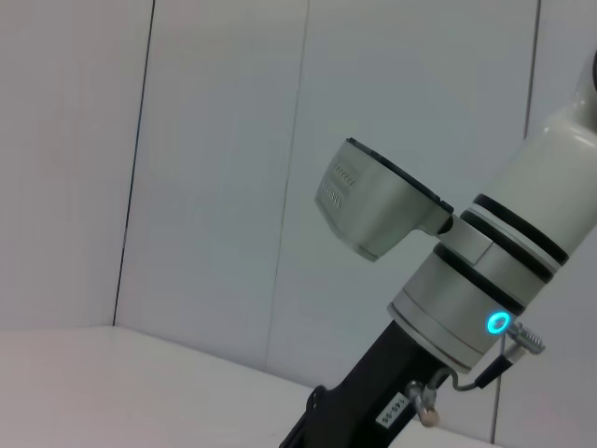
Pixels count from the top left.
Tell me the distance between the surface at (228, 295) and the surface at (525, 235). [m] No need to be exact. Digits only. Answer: 0.76
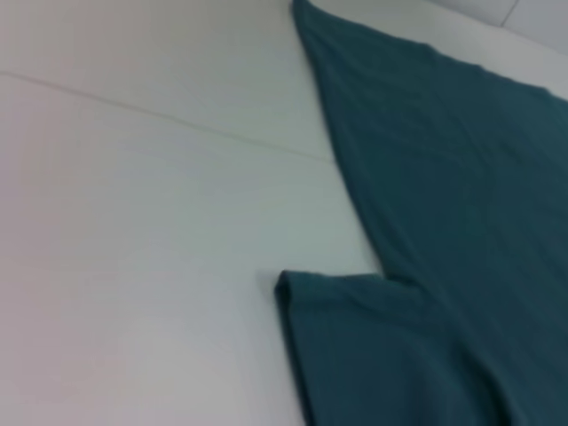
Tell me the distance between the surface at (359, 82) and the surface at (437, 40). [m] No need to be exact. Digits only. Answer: 0.30
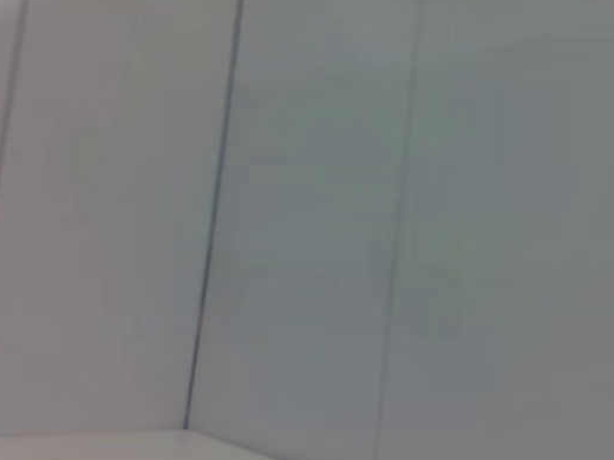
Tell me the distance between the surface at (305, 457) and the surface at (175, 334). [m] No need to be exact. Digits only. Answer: 0.31
